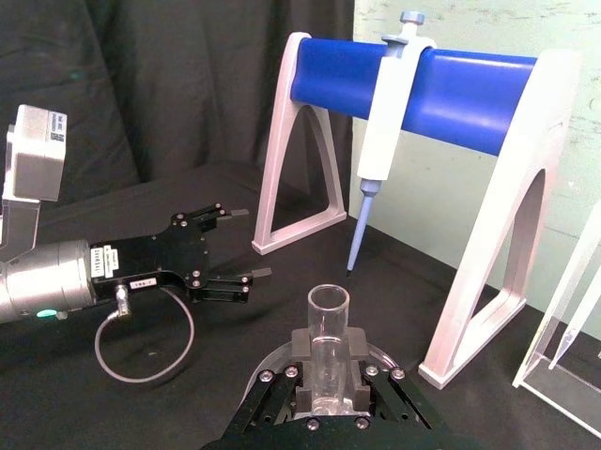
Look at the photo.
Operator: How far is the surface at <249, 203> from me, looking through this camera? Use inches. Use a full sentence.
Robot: From the lens, the surface at <249, 203> is about 25.8in away.
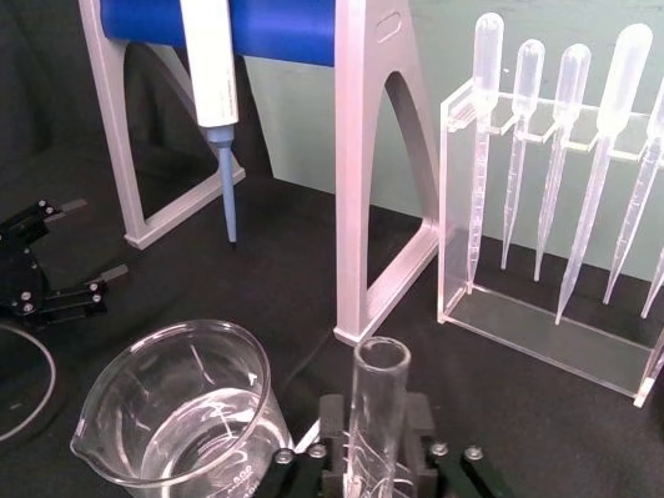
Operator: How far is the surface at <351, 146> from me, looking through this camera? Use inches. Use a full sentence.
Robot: From the lens, the surface at <351, 146> is about 12.3in away.
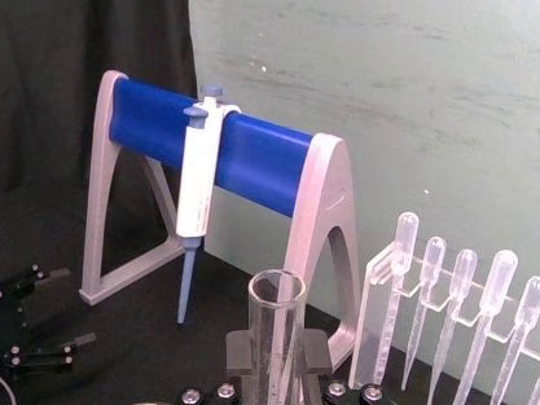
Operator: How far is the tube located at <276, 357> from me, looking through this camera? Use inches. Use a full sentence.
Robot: From the lens, the tube located at <276, 357> is about 5.8in away.
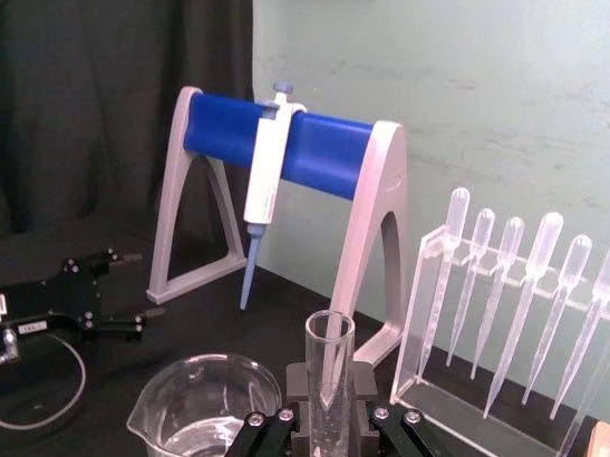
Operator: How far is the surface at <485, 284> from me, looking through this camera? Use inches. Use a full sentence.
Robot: From the lens, the surface at <485, 284> is about 31.2in away.
